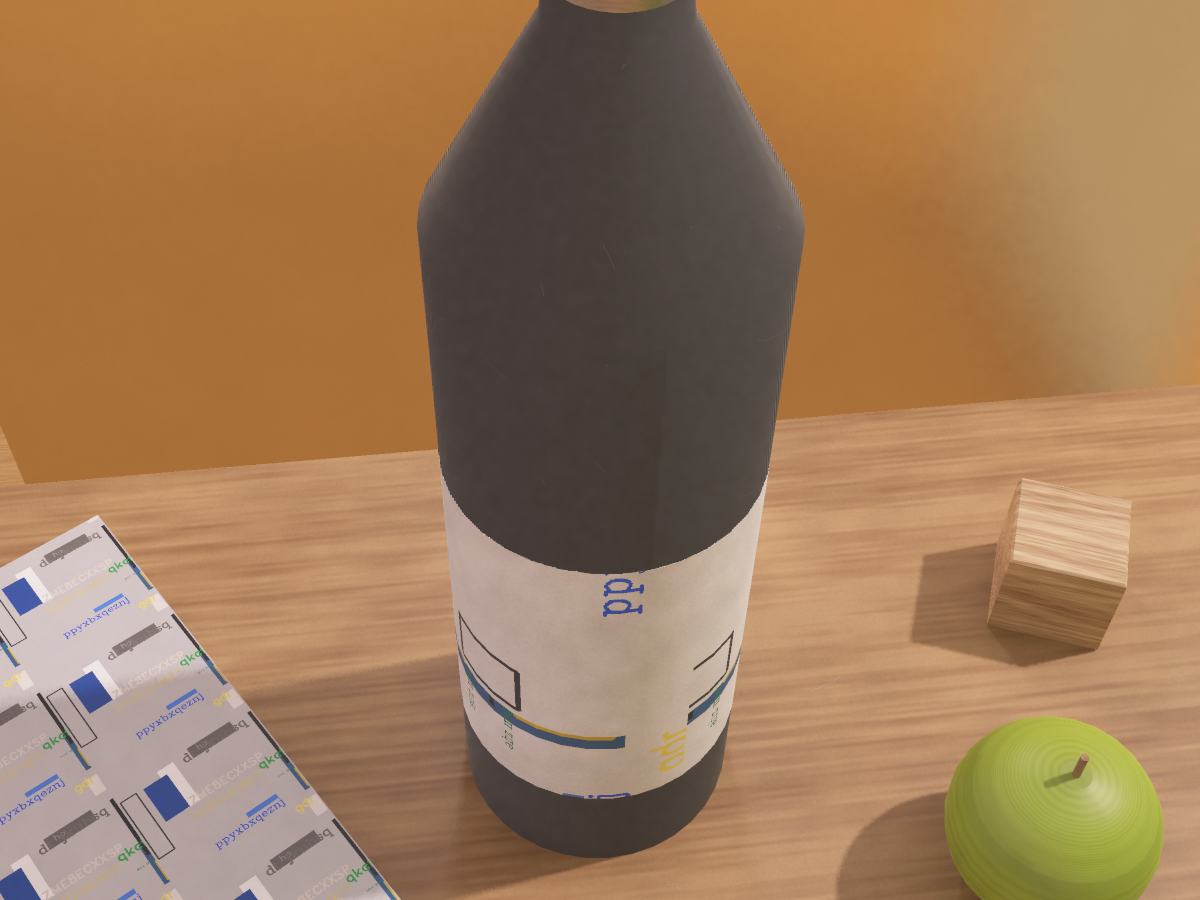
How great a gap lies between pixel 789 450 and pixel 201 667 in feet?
0.792

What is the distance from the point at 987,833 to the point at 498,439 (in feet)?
0.678

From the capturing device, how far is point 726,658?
0.440 metres

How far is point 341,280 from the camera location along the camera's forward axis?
3.041 feet

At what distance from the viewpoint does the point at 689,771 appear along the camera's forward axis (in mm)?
473

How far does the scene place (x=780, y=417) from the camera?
1076 mm

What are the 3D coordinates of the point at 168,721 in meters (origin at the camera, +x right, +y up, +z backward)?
(-0.143, -0.090, -0.504)

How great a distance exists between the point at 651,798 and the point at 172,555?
0.213 meters

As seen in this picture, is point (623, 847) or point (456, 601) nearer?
point (456, 601)

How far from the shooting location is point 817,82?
861 millimetres

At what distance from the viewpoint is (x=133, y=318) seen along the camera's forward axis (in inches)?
36.55

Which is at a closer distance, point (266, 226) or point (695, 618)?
point (695, 618)

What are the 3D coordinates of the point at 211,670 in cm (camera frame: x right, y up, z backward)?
(-13.2, -7.5, -51.8)

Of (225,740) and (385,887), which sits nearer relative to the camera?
(385,887)

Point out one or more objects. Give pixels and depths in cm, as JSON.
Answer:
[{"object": "cube", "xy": [1060, 563], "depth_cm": 52.6}]

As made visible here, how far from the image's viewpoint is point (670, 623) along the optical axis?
399mm

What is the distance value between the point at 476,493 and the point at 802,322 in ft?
2.163

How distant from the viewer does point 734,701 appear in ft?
1.750
